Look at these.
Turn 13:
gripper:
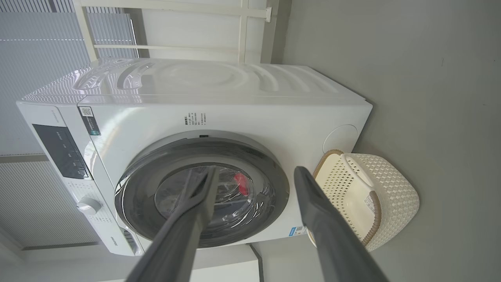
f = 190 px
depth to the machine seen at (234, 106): 41.5 cm
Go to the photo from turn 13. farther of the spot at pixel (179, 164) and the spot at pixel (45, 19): the spot at pixel (45, 19)
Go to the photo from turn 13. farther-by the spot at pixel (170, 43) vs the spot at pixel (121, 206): 54.4 cm
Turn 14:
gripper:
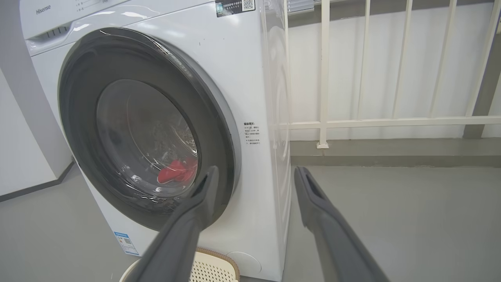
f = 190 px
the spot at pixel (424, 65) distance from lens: 92.3 cm
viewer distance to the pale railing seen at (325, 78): 98.0 cm
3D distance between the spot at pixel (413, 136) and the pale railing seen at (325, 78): 63.8 cm
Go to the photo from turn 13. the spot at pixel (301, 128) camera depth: 47.4 cm
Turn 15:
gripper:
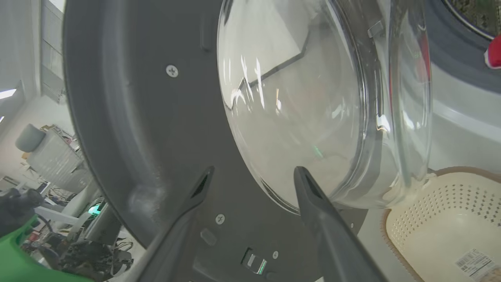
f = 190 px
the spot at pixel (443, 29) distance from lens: 26.3 cm
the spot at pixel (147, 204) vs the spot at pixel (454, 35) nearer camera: the spot at pixel (147, 204)
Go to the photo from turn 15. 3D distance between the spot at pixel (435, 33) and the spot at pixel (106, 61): 41.8 cm
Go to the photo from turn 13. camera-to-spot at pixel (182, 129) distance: 42.7 cm
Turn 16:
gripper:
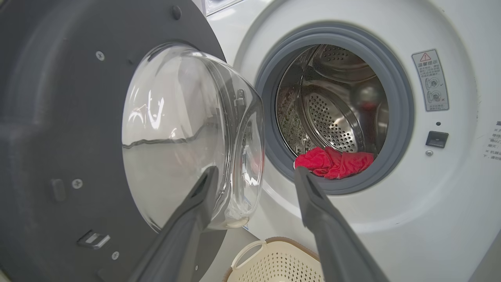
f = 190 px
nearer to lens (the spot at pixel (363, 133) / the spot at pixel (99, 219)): the spot at pixel (99, 219)
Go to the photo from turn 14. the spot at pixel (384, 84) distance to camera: 99.0 cm
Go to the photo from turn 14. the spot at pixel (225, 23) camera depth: 30.9 cm
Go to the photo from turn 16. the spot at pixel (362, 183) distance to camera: 33.6 cm
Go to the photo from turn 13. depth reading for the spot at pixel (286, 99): 45.2 cm
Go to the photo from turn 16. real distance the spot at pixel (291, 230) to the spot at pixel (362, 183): 24.1 cm
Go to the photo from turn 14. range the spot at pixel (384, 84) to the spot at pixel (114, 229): 136.0 cm
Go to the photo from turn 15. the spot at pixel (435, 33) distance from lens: 27.3 cm
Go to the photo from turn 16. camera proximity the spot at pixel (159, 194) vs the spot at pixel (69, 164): the spot at pixel (69, 164)
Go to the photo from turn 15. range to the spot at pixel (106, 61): 10.5 cm
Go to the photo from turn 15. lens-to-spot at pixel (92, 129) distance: 10.6 cm
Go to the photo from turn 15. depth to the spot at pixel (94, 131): 10.6 cm
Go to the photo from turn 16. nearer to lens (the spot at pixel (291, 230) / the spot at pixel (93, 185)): the spot at pixel (93, 185)
